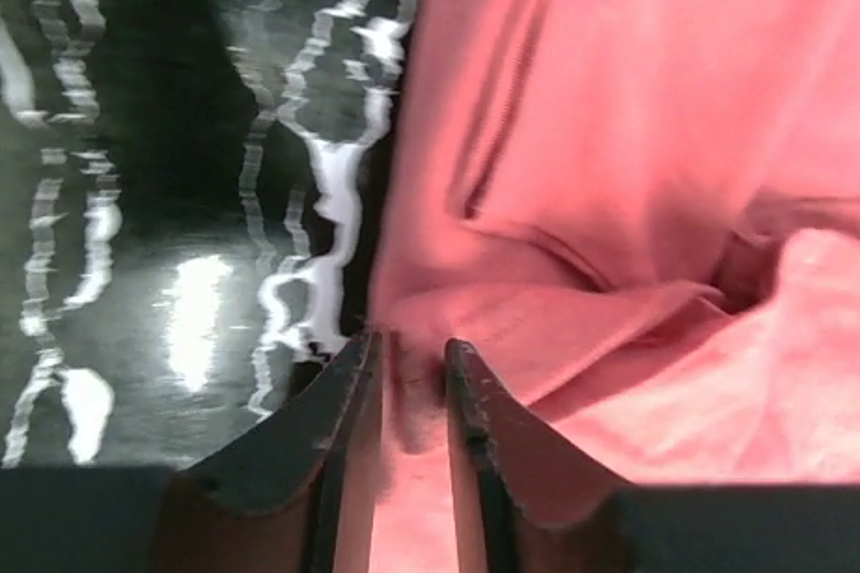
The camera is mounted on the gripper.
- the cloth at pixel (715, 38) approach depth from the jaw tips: 7.9 centimetres.
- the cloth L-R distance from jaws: 7.5 centimetres right.
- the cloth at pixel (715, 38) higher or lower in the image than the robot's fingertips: Higher.
